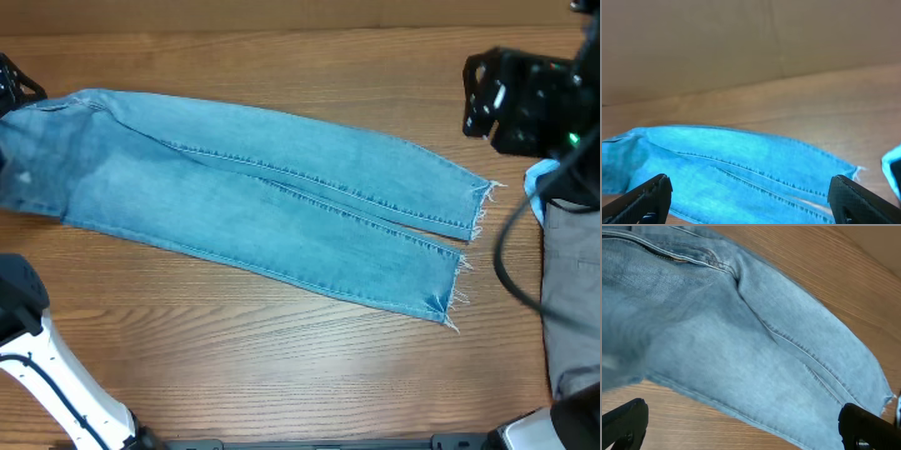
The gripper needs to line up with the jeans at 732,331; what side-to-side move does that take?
Roughly 2.2 centimeters to the left for the jeans at 732,331.
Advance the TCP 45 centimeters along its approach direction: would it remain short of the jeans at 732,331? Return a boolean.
false
